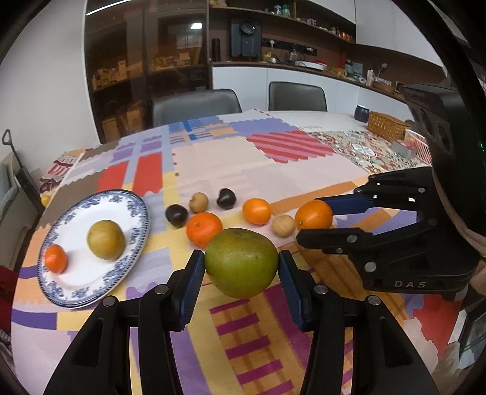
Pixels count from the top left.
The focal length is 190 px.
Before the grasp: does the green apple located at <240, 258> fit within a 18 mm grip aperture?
No.

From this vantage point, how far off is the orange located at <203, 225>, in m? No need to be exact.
0.19 m.

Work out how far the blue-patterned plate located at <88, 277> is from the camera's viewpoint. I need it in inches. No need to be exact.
6 in.

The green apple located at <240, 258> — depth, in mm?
105 mm.

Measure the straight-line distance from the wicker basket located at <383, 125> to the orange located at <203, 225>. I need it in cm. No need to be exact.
84 cm.

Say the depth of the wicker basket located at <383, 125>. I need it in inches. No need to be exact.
22 in.

